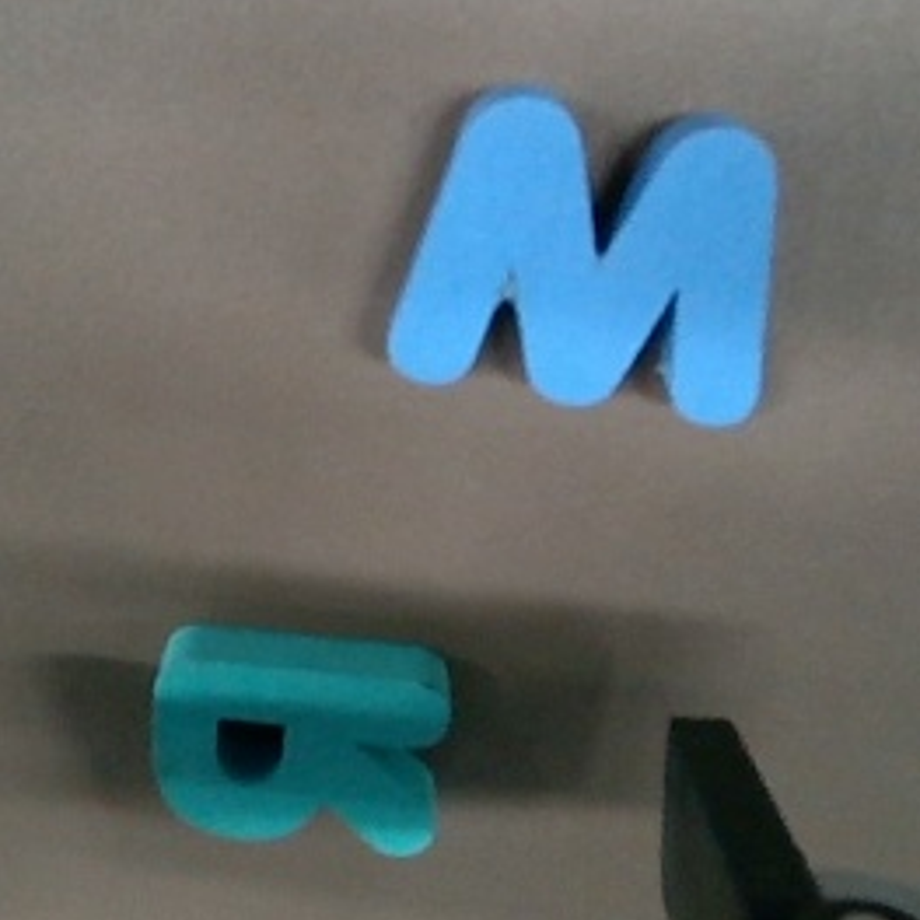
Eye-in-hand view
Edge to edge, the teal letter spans 3.3 centimetres.
